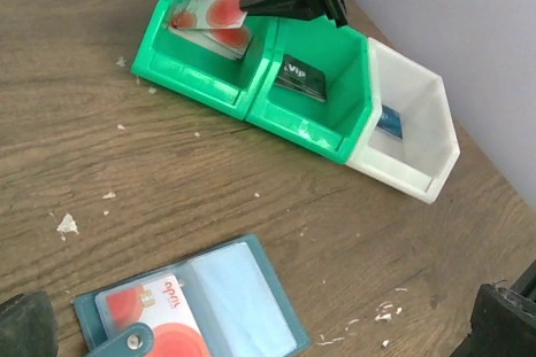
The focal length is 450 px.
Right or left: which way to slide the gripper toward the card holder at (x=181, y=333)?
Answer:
left
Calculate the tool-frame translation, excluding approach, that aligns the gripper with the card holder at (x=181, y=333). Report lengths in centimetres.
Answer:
left by 5.8 and down by 18.1
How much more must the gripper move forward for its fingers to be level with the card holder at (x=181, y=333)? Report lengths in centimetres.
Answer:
16.6
